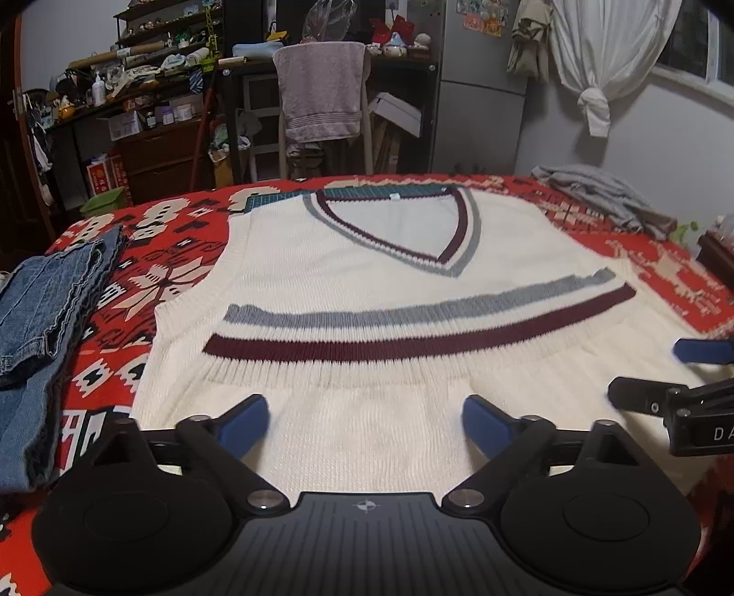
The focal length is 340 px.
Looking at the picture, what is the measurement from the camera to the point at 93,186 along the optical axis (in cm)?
135.0

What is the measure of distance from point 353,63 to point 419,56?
61.4cm

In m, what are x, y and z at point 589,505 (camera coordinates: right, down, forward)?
(0.044, 0.036, 0.049)

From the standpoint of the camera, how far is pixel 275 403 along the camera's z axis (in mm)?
160

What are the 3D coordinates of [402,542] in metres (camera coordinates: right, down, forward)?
(0.006, 0.038, 0.049)

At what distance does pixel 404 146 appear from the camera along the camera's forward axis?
63.66 inches

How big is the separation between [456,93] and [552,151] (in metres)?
0.564

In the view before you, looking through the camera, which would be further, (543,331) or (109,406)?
(543,331)

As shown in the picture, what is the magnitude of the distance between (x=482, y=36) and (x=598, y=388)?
169.8 centimetres

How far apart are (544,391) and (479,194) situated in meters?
0.313

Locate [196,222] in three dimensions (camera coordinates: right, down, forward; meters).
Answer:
(-0.200, -0.114, 0.352)

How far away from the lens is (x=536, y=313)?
21.1 cm

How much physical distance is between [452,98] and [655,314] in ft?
5.006

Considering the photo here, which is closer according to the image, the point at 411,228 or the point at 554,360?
the point at 554,360

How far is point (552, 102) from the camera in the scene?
4.140ft

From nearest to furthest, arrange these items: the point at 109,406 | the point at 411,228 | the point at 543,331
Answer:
the point at 109,406
the point at 543,331
the point at 411,228

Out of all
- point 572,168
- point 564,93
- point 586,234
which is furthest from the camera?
point 564,93

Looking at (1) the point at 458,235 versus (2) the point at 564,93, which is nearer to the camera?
(1) the point at 458,235

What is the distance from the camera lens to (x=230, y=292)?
0.724 feet

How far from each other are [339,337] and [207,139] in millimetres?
1643

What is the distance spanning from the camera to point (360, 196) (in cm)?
38.7

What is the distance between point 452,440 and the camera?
148mm

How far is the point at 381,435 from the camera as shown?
0.491ft
